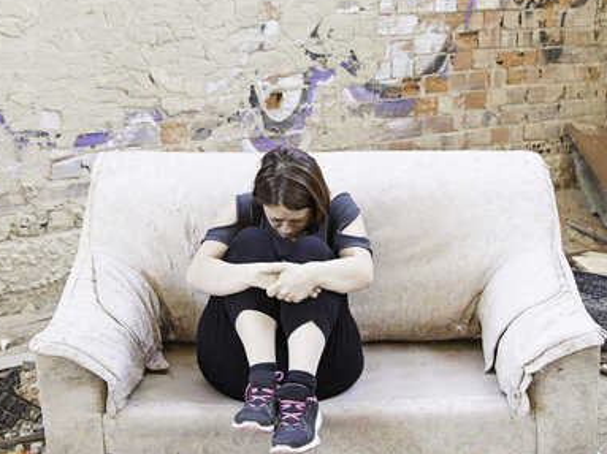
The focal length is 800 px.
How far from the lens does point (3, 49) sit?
145 inches

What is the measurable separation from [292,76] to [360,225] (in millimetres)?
1932

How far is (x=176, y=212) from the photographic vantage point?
296cm

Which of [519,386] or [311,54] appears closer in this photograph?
[519,386]

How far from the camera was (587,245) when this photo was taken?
5.28m

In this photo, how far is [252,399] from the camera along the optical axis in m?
2.32

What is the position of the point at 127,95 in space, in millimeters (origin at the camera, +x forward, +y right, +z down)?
(4034, -895, -669)

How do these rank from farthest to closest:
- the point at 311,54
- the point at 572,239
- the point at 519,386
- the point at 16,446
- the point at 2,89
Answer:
the point at 572,239
the point at 311,54
the point at 2,89
the point at 16,446
the point at 519,386

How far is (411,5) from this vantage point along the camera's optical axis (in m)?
4.76

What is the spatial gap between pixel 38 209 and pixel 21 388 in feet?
3.27

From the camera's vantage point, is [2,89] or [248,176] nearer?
[248,176]

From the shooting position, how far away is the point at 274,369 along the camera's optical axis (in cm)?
243

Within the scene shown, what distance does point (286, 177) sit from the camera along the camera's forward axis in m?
2.56

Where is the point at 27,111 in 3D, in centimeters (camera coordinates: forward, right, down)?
(380, -133, -56)

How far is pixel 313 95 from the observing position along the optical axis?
457 centimetres

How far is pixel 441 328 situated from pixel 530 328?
0.48 m

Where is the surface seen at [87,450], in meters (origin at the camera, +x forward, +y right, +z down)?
(2.50, -0.69, 0.71)

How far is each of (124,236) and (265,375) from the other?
872 millimetres

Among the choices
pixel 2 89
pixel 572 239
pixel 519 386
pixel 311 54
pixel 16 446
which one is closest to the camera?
pixel 519 386

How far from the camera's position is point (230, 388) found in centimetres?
254

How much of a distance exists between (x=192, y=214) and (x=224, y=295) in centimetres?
54

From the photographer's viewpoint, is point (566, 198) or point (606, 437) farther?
point (566, 198)

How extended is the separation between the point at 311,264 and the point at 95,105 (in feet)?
6.47
